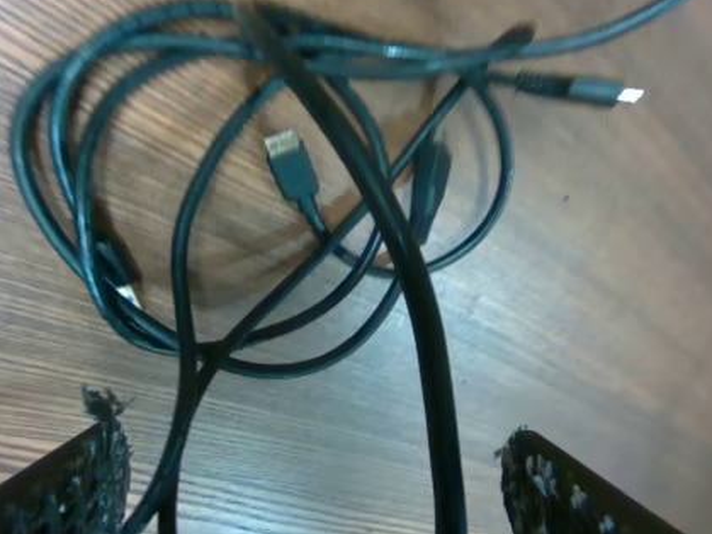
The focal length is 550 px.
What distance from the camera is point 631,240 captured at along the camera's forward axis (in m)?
0.35

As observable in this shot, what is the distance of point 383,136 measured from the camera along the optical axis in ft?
0.78

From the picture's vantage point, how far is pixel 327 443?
0.28 meters

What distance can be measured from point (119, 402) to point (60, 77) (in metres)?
0.12

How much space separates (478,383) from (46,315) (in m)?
0.23

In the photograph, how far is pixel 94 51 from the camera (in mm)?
167

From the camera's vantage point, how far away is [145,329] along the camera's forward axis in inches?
8.11

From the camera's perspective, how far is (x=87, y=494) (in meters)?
0.08

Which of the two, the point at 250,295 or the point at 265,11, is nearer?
the point at 265,11

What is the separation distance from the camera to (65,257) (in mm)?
185

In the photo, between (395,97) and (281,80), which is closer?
(281,80)

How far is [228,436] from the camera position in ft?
0.81

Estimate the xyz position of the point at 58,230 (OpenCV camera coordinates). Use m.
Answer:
(-0.102, -0.012, 0.182)

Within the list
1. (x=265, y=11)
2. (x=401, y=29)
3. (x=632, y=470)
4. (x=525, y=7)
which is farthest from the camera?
(x=632, y=470)

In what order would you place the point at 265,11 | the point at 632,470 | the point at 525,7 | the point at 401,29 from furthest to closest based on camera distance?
the point at 632,470, the point at 525,7, the point at 401,29, the point at 265,11

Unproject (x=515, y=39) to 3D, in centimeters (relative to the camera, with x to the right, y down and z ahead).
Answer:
(7.2, -10.2, 25.0)

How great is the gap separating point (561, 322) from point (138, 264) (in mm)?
253

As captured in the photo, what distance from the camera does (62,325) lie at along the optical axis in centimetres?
19.5

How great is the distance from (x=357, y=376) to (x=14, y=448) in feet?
0.49

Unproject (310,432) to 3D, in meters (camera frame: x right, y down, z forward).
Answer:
(-0.023, 0.081, 0.272)

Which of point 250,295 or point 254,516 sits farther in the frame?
point 254,516

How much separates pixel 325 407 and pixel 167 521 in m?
0.09

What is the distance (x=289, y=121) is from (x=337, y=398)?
136 millimetres
